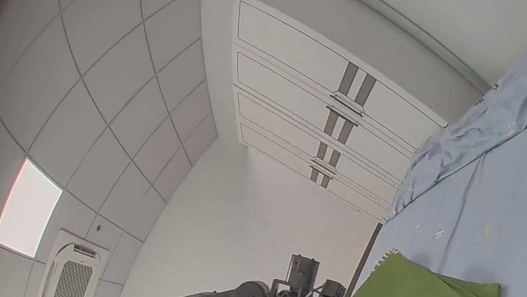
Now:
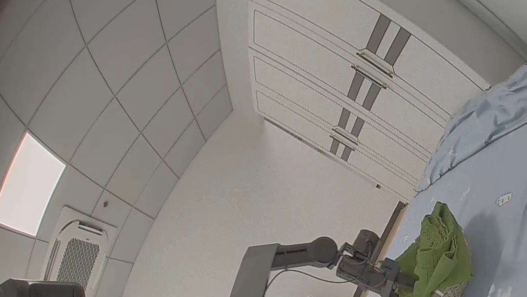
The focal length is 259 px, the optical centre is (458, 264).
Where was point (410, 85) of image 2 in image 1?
[379, 123]
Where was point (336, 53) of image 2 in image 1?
[312, 94]
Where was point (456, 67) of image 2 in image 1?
[417, 108]
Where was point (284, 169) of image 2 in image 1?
[268, 194]
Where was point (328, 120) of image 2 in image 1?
[308, 151]
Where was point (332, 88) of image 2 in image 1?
[310, 123]
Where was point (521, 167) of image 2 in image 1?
[453, 208]
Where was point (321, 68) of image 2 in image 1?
[300, 107]
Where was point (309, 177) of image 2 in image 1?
[291, 202]
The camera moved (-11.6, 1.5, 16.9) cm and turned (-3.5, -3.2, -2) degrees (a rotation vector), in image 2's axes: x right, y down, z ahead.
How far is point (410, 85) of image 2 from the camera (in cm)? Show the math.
In image 1: (379, 123)
Lens distortion: too large to triangulate
Estimated depth ≈ 127.5 cm
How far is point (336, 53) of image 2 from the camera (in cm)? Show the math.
In image 1: (312, 94)
Lens distortion: too large to triangulate
Estimated depth ≈ 115.1 cm
